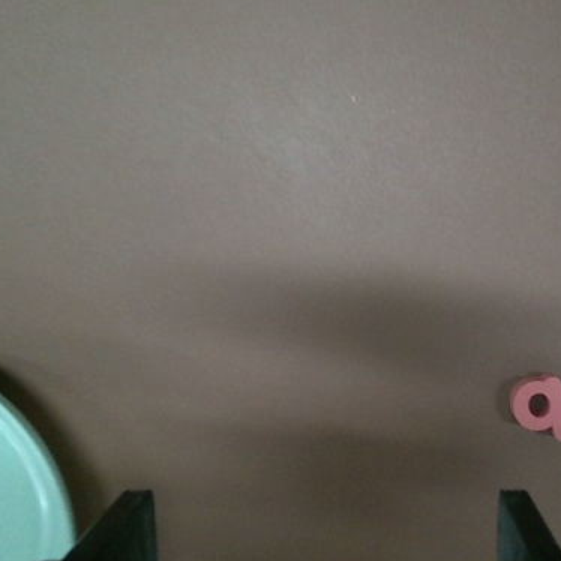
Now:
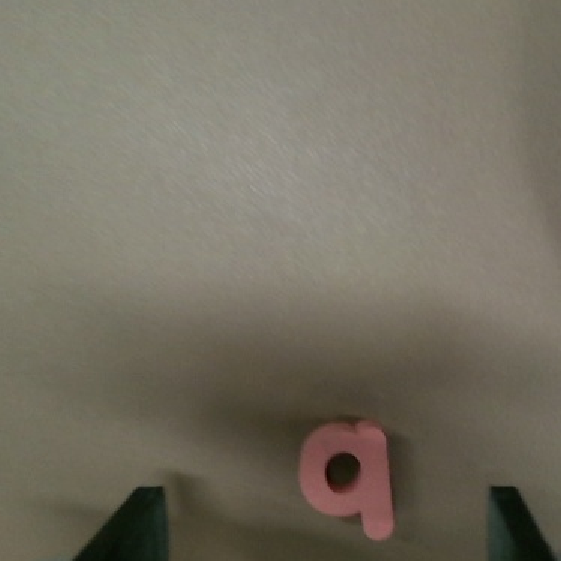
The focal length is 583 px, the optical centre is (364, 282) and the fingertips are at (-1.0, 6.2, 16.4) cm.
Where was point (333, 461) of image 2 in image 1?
[532, 399]
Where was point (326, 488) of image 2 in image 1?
[529, 414]
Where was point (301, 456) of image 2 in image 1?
[513, 398]
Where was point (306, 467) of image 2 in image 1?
[516, 404]
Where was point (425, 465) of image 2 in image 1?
out of view
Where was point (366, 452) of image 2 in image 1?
[551, 392]
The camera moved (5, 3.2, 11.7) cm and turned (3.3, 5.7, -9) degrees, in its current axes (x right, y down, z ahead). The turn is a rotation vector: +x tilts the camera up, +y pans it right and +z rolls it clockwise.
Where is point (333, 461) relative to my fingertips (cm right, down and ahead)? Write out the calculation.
In image 1: (532, 399)
Lens distortion: small
Corrected for the turn = (532, 399) rotated by (-3.3, -5.7, 9) degrees = (450, 452)
Disparity in x = 450 - 333 = 117 px
Pixels from centre = 450 - 364 = 86 px
Depth = (focal length * move right - pixels from centre * move ahead) / disparity = (583 * 5 - 86 * 11.7) / 117 = (2915 - 1006.2) / 117 = 1908.8 / 117 = 16.3 cm
Right of the camera = (x - centre x) * depth / focal length = (333 - 364) * 16.3 / 583 = -0.9 cm
Down from the camera = (y - centre y) * depth / focal length = (461 - 282) * 16.3 / 583 = 5.0 cm
From the fingertips = (right, down, depth) - fingertips = (-0.9, 5.0, 16.3) - (-1.0, 6.2, 16.4) = (0.1, -1.2, -0.1) cm
Is that point where the fingertips would close? maybe
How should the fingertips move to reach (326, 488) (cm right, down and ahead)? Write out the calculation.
In image 1: (529, 414)
Lens distortion: small
Corrected for the turn = (529, 414) rotated by (-3.3, -5.7, 9) degrees = (445, 466)
Disparity in x = 445 - 326 = 119 px
Pixels from centre = 445 - 364 = 81 px
Depth = (focal length * move right - pixels from centre * move ahead) / disparity = (583 * 5 - 81 * 11.7) / 119 = (2915 - 947.7) / 119 = 1967.3 / 119 = 16.5 cm
Right of the camera = (x - centre x) * depth / focal length = (326 - 364) * 16.5 / 583 = -1.1 cm
Down from the camera = (y - centre y) * depth / focal length = (488 - 282) * 16.5 / 583 = 5.8 cm
From the fingertips = (right, down, depth) - fingertips = (-1.1, 5.8, 16.5) - (-1.0, 6.2, 16.4) = (-0.1, -0.4, 0.1) cm
Is that point where the fingertips would close? yes
